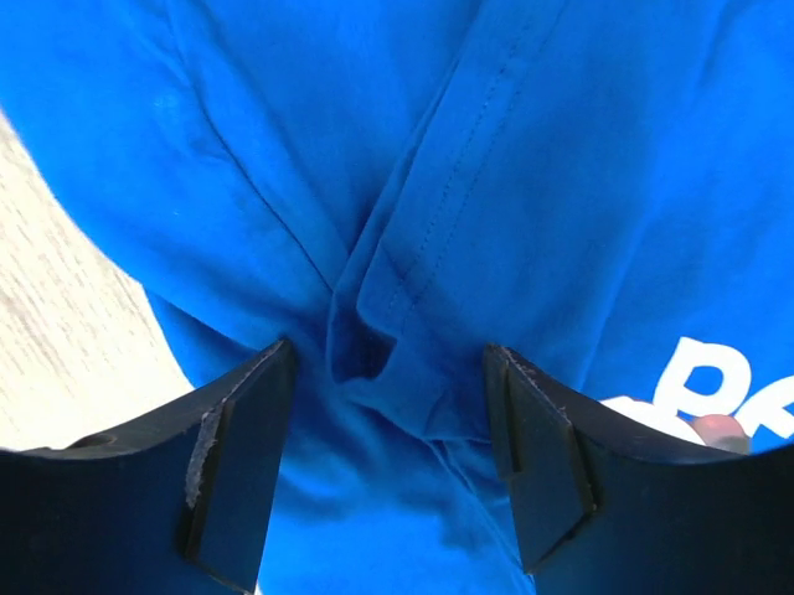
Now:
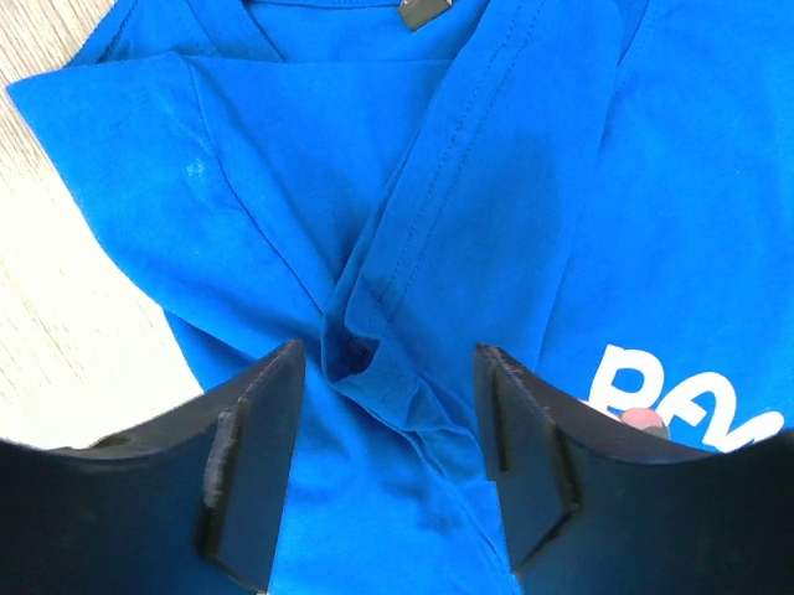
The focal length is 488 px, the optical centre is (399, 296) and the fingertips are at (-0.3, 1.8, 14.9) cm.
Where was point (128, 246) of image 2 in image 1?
[89, 203]
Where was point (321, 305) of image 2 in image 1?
[331, 281]
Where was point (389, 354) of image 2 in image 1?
[407, 355]
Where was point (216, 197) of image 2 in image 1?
[195, 142]
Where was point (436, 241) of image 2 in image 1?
[476, 203]
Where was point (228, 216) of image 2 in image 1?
[212, 167]
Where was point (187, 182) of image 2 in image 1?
[156, 120]
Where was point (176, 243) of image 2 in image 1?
[149, 201]
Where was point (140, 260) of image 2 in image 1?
[106, 223]
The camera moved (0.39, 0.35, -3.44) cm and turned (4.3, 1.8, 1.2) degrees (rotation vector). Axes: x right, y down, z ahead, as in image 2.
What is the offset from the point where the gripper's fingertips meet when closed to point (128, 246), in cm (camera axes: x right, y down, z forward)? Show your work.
Match in image 1: (89, 203)
Lens distortion: small
Without the rotation = (89, 203) rotated by (-4.3, -1.8, -1.2) degrees = (69, 246)
Disparity in x = 69 − 128 = -59 px
Pixels from centre = 69 − 399 = -330 px
Depth = (focal length × move right − pixels from centre × move ahead) / disparity = (488 × 0.39 − (-330) × (-3.44)) / (-59) = (190.32 − 1135.2) / (-59) = -944.88 / (-59) = 16.0 cm
Right of the camera = (x − centre x) × depth / focal length = (128 − 399) × 16.0 / 488 = -8.9 cm
Down from the camera = (y − centre y) × depth / focal length = (246 − 296) × 16.0 / 488 = -1.6 cm
From the fingertips = (right, down, depth) − fingertips = (-8.9, -1.6, 16.0) − (-0.3, 1.8, 14.9) = (-8.6, -3.4, 1.1) cm
Would the fingertips close on that exact spot? no
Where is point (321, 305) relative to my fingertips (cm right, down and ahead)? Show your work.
Match in image 1: (331, 281)
Lens distortion: small
Without the rotation = (331, 281) rotated by (-4.3, -1.8, -1.2) degrees = (315, 319)
Disparity in y = 319 − 305 = 14 px
Pixels from centre = 319 − 296 = 23 px
Depth = (focal length × move down − pixels from centre × move ahead) / disparity = (488 × 0.35 − 23 × (-3.44)) / 14 = (170.8 − (-79.12)) / 14 = 249.92 / 14 = 17.9 cm
Right of the camera = (x − centre x) × depth / focal length = (321 − 399) × 17.9 / 488 = -2.9 cm
Down from the camera = (y − centre y) × depth / focal length = (305 − 296) × 17.9 / 488 = 0.3 cm
From the fingertips = (right, down, depth) − fingertips = (-2.9, 0.3, 17.9) − (-0.3, 1.8, 14.9) = (-2.6, -1.5, 3.0) cm
Would the fingertips close on that exact spot? no
